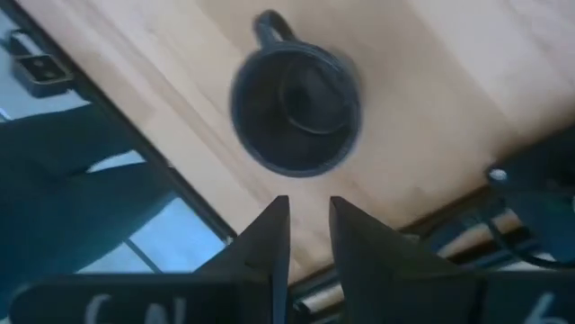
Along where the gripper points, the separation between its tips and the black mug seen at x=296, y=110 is 8 in.
